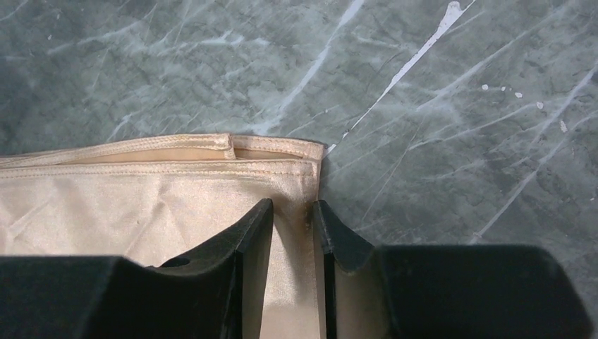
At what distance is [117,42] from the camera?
19.4 cm

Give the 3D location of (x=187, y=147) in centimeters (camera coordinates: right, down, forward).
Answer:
(-6.8, -1.2, 17.8)

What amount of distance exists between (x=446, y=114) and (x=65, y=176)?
0.24m

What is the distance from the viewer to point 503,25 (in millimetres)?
129

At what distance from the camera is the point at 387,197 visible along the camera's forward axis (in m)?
0.14

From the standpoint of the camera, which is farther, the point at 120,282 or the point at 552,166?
the point at 552,166

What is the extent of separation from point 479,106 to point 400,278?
126 mm

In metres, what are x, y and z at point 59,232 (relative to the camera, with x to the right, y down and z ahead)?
(-0.170, 0.045, 0.210)

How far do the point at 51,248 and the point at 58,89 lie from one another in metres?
0.11

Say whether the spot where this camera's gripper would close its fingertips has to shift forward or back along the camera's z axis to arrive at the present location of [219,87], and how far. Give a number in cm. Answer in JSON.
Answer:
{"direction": "forward", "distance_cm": 2.2}

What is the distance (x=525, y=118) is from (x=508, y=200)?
0.04 metres

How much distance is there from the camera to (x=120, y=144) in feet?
0.63

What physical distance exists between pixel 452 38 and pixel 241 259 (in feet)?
0.42

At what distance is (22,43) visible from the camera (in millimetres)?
221

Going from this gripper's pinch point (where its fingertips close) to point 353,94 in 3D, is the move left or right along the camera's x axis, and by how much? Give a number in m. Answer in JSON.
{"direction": "right", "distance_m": 0.030}

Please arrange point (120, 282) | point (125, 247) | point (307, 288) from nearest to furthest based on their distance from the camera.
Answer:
point (120, 282), point (307, 288), point (125, 247)

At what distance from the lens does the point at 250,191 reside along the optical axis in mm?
166

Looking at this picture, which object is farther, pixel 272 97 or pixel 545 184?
pixel 272 97

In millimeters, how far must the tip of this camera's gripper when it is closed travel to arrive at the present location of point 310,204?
11

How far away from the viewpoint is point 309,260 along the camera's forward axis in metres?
0.16

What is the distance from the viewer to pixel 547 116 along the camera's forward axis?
0.409 ft

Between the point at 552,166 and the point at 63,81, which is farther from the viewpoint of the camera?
the point at 63,81

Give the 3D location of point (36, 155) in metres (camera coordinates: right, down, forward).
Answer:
(-0.192, -0.009, 0.216)

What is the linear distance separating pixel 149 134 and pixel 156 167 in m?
0.02

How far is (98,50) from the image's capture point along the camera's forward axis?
0.20 metres

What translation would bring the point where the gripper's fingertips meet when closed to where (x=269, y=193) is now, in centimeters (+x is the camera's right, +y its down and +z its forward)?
(-1.3, -0.5, 1.4)

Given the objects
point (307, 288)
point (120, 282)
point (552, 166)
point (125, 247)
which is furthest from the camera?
point (125, 247)
